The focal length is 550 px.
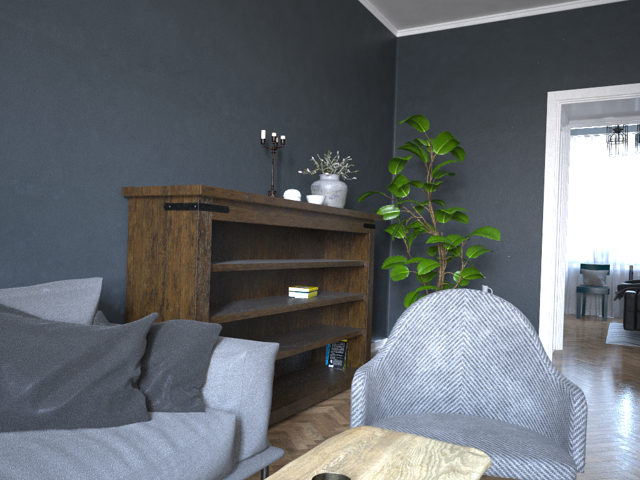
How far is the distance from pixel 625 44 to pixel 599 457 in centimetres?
332

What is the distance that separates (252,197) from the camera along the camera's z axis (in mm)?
2519

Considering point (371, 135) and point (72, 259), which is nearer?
point (72, 259)

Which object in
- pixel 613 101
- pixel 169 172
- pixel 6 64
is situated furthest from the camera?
pixel 613 101

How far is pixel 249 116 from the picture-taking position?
327 cm

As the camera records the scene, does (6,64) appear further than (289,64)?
No

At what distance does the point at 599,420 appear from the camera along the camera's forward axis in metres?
3.14

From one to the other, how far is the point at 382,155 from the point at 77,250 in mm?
3324

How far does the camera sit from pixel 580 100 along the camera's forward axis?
4.50 metres

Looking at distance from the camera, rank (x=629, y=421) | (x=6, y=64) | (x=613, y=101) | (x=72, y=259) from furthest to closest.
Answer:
(x=613, y=101) → (x=629, y=421) → (x=72, y=259) → (x=6, y=64)

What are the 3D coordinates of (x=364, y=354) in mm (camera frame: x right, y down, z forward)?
(308, 725, 3820)

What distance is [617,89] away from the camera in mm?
4348

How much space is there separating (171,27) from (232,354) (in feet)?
5.62

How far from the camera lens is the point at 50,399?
4.78ft

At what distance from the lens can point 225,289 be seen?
305 centimetres

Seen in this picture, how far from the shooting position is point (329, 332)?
367 cm

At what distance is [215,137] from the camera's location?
9.86 feet

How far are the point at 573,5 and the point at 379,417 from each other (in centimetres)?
421

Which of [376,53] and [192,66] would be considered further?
[376,53]

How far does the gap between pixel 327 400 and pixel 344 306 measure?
30.9 inches

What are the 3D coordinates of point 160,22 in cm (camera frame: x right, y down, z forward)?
(-76, -107, 263)

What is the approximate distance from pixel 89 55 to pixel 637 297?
5829 millimetres

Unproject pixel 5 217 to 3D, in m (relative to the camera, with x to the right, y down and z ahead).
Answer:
(-1.13, -0.11, 2.00)
